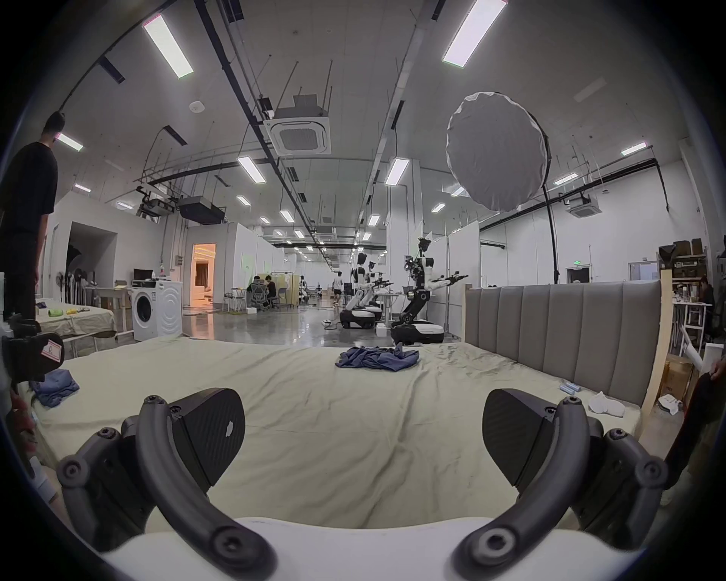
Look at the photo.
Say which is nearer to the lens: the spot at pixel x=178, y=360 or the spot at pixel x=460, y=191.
spot at pixel x=178, y=360
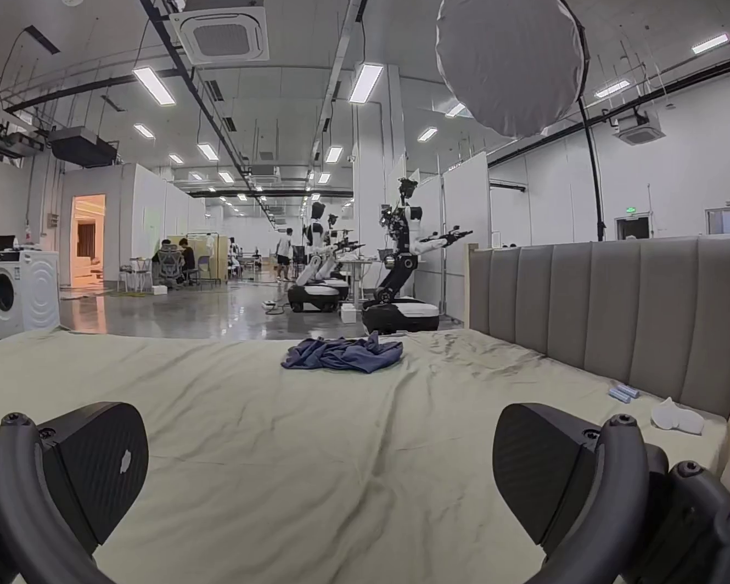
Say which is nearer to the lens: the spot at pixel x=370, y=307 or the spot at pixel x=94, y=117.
spot at pixel x=370, y=307
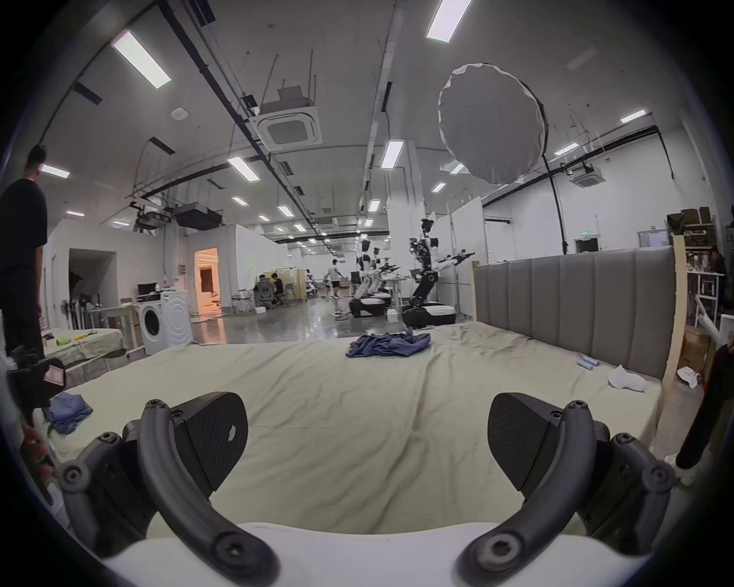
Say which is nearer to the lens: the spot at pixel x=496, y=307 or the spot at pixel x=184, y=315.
spot at pixel x=496, y=307
